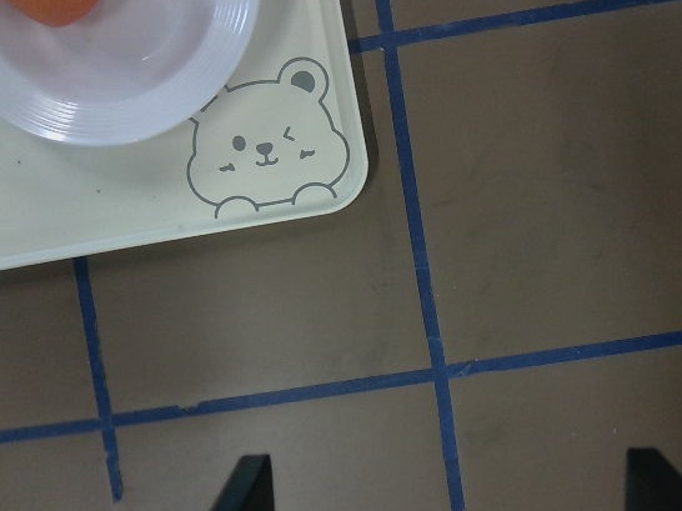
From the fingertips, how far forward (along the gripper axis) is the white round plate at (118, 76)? 0.271 meters.
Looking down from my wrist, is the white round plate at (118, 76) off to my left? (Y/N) Y.
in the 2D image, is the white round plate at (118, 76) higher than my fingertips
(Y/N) Y.
